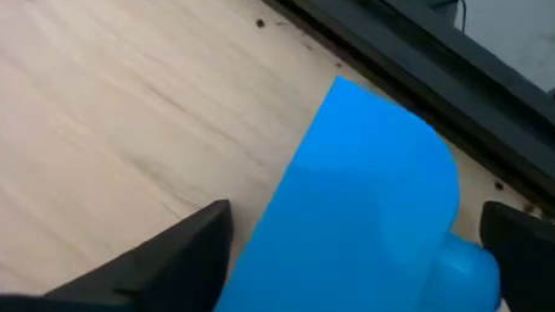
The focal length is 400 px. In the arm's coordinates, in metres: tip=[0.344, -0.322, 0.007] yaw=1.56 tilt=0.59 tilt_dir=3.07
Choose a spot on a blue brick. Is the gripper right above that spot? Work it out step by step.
Blue brick: at (356, 210)
Where the gripper would land: (359, 220)
Gap right in the image ~ -0.006 m
Gap up in the image ~ -0.001 m
Image right, in the arm's axes = (cos(yaw), sin(yaw)) = (cos(1.56), sin(1.56)) = (0.011, 1.000)
Image up, in the arm's axes = (-sin(yaw), cos(yaw)) = (-1.000, 0.011)
Move = gap right * image right + gap up * image up = -0.006 * (0.011, 1.000) + (-0.001) * (-1.000, 0.011) = (0.001, -0.006) m
Goal = tip + move = (0.344, -0.322) + (0.001, -0.006) = (0.345, -0.328) m
Length of the move = sqrt(0.001**2 + (-0.006)**2) = 0.006 m
Lined up (within 0.02 m)? 0.006 < 0.02, so yes
